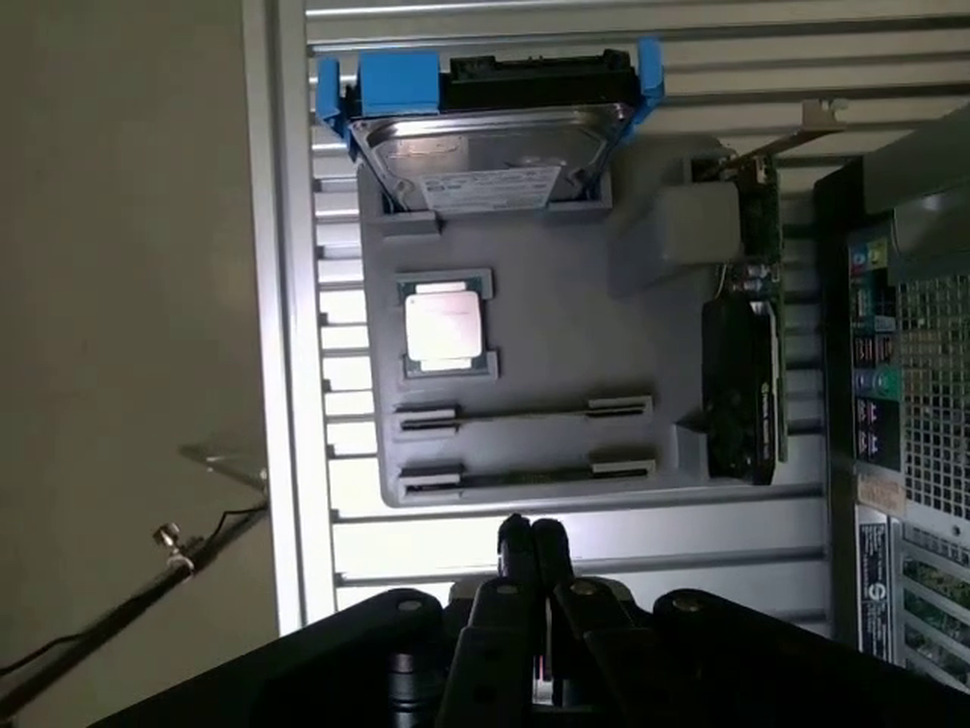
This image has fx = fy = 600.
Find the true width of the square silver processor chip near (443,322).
~1.6 inches
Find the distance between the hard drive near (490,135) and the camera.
~8.4 inches
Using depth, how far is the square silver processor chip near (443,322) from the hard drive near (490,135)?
~5.5 inches
